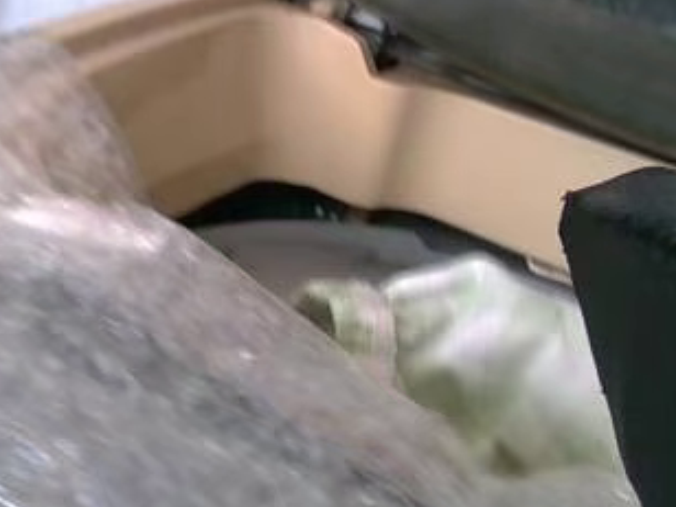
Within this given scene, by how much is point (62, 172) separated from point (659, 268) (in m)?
0.17

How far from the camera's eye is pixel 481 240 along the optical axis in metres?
0.45

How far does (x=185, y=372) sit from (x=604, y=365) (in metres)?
0.07

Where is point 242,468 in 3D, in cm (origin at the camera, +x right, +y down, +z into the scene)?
(-1.4, 3.1, 13.3)

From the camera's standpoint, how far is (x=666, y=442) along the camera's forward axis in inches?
3.51

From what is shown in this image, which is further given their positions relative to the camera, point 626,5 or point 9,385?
point 626,5

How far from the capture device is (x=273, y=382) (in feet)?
0.49

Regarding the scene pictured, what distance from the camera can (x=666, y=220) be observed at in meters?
0.09

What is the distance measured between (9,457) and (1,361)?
1.8cm

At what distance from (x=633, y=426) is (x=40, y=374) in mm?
89

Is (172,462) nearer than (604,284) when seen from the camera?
No

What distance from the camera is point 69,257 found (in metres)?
0.17

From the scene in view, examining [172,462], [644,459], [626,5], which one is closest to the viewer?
[644,459]

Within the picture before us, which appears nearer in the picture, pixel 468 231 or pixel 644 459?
pixel 644 459

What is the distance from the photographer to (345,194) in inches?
17.83

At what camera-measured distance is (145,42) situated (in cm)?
35.1

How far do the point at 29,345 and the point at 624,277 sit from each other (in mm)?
96

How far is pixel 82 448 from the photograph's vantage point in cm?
13.2

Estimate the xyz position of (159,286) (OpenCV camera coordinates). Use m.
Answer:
(-0.034, 0.006, 0.167)

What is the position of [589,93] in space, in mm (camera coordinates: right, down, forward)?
(109, -71, 404)

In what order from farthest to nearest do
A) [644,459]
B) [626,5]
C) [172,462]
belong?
[626,5], [172,462], [644,459]

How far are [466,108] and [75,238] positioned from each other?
28.5cm

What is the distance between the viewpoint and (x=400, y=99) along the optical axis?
431 mm
